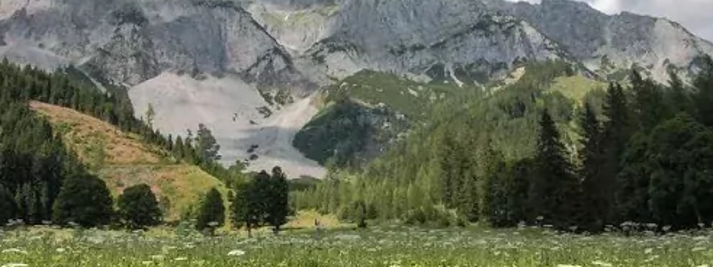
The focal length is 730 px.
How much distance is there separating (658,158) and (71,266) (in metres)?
56.3

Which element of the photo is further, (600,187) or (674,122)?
(600,187)

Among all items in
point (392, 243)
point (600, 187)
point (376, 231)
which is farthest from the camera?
point (600, 187)

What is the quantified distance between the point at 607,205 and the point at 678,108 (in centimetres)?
1440

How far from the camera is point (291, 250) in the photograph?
23.3 metres

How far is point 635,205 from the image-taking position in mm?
67071

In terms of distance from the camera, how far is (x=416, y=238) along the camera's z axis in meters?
31.6

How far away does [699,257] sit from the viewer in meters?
21.1

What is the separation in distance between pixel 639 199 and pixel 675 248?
44977 millimetres

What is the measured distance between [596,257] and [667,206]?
158 ft

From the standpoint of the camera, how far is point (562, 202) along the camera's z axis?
259ft

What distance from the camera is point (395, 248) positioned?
25579 mm

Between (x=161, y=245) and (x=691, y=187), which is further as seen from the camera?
(x=691, y=187)

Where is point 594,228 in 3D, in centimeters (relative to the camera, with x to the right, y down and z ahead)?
(2349, 929, 7291)

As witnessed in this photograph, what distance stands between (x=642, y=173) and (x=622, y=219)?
5.83m

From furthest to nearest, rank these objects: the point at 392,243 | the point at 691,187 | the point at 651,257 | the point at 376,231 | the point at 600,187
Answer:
1. the point at 600,187
2. the point at 691,187
3. the point at 376,231
4. the point at 392,243
5. the point at 651,257

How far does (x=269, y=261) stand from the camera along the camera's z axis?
781 inches

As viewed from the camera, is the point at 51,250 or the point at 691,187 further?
the point at 691,187

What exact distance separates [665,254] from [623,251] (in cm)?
210

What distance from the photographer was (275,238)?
115ft

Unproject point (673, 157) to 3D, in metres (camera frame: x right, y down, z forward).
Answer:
(26.98, 1.98, 62.57)

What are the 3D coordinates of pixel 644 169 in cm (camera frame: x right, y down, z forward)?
(2615, 316, 6684)

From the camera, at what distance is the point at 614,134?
7947 cm
